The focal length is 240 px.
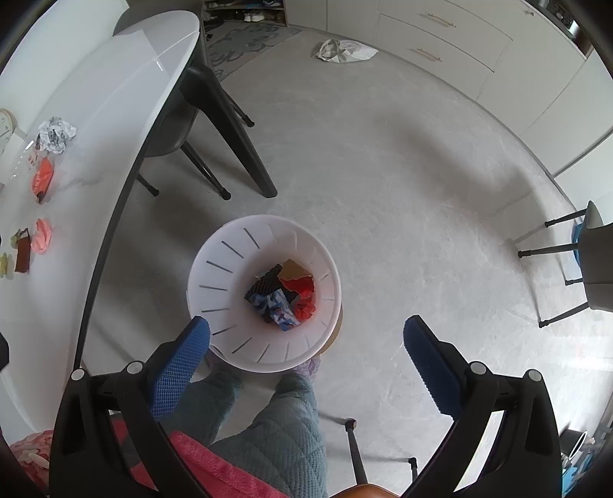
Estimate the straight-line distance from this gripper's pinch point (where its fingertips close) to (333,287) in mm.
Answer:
244

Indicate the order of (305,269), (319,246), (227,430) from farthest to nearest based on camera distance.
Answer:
(227,430) → (305,269) → (319,246)

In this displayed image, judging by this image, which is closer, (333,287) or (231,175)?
(333,287)

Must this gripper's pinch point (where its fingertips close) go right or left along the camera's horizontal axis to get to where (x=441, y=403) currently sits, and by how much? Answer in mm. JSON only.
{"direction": "right", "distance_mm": 48}

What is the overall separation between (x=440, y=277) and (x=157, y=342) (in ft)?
4.091

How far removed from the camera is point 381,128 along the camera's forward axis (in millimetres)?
999

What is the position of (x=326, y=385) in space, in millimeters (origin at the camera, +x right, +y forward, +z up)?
(74, 791, -501)

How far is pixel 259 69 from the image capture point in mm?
1140

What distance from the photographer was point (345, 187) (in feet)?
3.089

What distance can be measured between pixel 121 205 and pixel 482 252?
1189 millimetres

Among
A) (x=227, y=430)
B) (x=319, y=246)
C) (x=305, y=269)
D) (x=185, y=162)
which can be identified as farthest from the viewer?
(x=185, y=162)

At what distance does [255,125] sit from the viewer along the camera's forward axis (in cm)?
103.4

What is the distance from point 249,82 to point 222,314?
134.2cm

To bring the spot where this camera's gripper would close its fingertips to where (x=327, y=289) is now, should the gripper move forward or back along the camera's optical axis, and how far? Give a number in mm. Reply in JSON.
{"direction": "forward", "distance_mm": 296}

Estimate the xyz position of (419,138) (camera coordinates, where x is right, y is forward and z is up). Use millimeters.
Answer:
(561, 981, 568)

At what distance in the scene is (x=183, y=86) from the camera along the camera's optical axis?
339mm

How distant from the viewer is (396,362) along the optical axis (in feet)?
2.595

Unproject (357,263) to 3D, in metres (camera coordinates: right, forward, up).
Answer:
(0.191, 0.876, -0.042)

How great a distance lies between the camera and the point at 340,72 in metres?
1.097

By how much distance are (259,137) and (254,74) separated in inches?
22.97

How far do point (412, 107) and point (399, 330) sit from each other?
1135 millimetres

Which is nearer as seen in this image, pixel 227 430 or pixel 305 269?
pixel 305 269

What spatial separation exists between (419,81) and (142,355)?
7.124ft

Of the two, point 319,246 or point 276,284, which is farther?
point 276,284

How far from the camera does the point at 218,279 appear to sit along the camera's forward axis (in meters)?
0.442

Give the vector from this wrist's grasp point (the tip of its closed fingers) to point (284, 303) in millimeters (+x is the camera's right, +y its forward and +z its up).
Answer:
(-53, 412, -83)

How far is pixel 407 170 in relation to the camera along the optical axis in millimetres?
946
